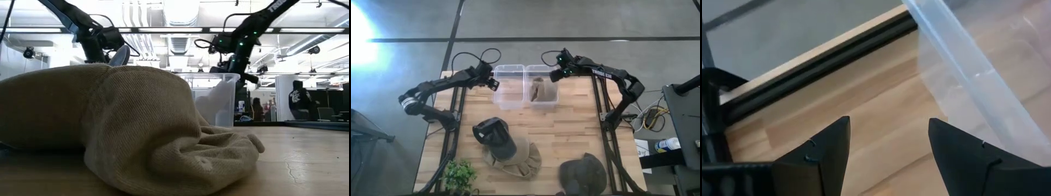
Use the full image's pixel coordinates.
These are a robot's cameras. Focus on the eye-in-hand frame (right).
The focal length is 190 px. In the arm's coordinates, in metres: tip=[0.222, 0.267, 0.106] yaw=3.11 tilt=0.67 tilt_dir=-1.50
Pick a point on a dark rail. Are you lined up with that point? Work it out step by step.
Dark rail: at (832, 61)
Spot straight below the gripper: (892, 140)
Offset right in the image ≈ -0.075 m
Offset up in the image ≈ 0.100 m
Image right, in the arm's axes = (cos(yaw), sin(yaw)) = (cos(3.11), sin(3.11)) = (-1.000, 0.032)
Image up, in the arm's axes = (-sin(yaw), cos(yaw)) = (-0.032, -1.000)
Move = offset right × image right + offset up × image up = -0.075 × (-1.000, 0.032) + 0.100 × (-0.032, -1.000) = (0.072, -0.102) m
Goal = tip + move = (0.222, 0.267) + (0.072, -0.102) = (0.294, 0.165) m
Distance to move = √(0.072² + (-0.102)²) = 0.125 m
Lined up (within 0.02 m)? 0.125 ≥ 0.02, so no
